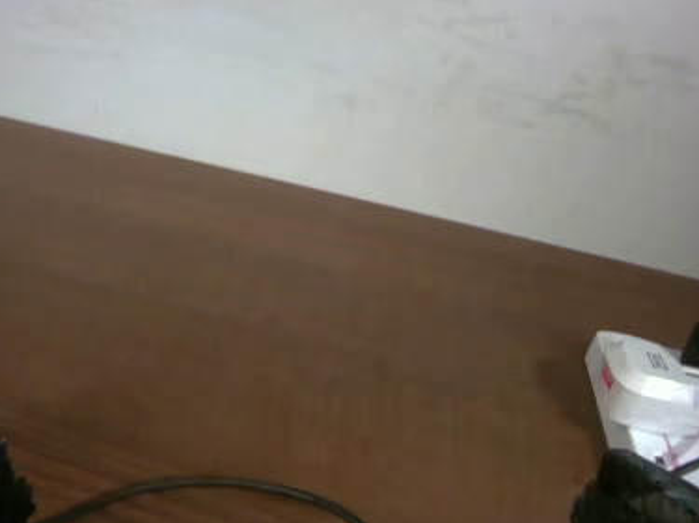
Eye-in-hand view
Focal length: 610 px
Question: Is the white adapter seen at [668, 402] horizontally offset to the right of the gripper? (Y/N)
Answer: Y

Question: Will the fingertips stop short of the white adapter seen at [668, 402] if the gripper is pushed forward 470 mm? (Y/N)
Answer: N

